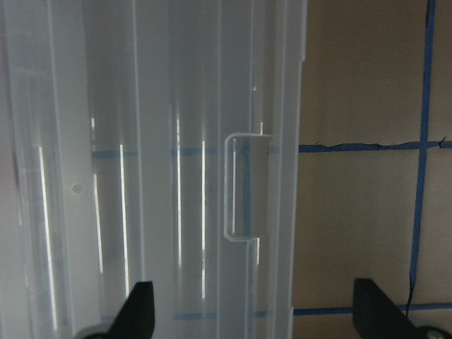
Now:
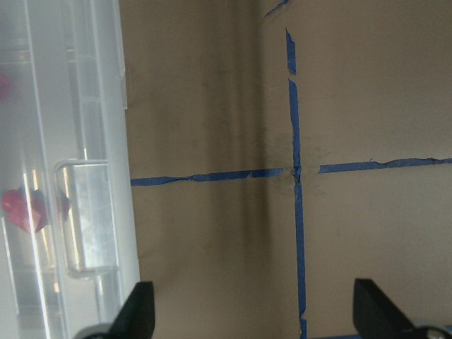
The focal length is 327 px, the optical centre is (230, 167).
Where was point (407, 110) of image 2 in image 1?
[354, 96]
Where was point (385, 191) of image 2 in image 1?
[330, 173]
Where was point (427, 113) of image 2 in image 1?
[374, 99]
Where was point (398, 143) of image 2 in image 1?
[344, 127]
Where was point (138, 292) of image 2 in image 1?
on the gripper
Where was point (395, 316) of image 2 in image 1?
on the gripper
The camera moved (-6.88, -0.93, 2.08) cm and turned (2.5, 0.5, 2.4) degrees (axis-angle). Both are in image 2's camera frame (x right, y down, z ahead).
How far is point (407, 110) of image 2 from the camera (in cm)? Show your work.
Same point in image 1: (354, 96)
Lens distortion: small
Without the rotation = (354, 96) rotated by (-2.5, -0.5, -2.4) degrees = (347, 106)
Shift in x = 347 - 407 = -60 px
Pixels from centre = 347 - 230 = 117 px
Depth = (focal length · move right - pixels from centre · move ahead) / shift = (327 · (-6.88) - 117 · 2.08) / (-60) = (-2249.76 - 243.36) / (-60) = -2493.12 / (-60) = 41.6 cm
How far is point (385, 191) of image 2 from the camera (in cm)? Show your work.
Same point in image 1: (330, 173)
Lens distortion: small
Without the rotation = (330, 173) rotated by (-2.5, -0.5, -2.4) degrees = (327, 183)
Shift in x = 327 - 385 = -58 px
Pixels from centre = 327 - 230 = 97 px
Depth = (focal length · move right - pixels from centre · move ahead) / shift = (327 · (-6.88) - 97 · 2.08) / (-58) = (-2249.76 - 201.76) / (-58) = -2451.52 / (-58) = 42.3 cm
